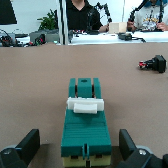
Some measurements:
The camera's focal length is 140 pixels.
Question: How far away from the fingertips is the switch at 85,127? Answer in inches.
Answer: Around 1.6 in, I'd say.

